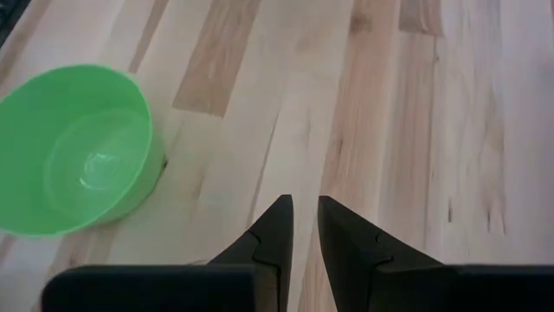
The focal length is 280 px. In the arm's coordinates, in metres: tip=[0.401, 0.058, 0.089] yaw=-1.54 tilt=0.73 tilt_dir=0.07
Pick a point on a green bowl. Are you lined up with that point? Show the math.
Green bowl: pixel (74, 163)
Where the gripper would land if lowered straight down: (297, 234)
Offset right in the picture ≈ -0.174 m
Offset up in the picture ≈ 0.053 m
Picture right, in the arm's axes = (cos(yaw), sin(yaw)) = (cos(-1.54), sin(-1.54)) = (0.031, -1.000)
Picture up, in the arm's axes = (-sin(yaw), cos(yaw)) = (1.000, 0.031)
Move = offset right * picture right + offset up * picture up = -0.174 * (0.031, -1.000) + 0.053 * (1.000, 0.031) = (0.048, 0.176) m
Target = tip + move = (0.401, 0.058) + (0.048, 0.176) = (0.449, 0.234) m
Distance to move = sqrt(0.048^2 + 0.176^2) = 0.182 m
Lined up (within 0.02 m)? 0.182 >= 0.02, so no
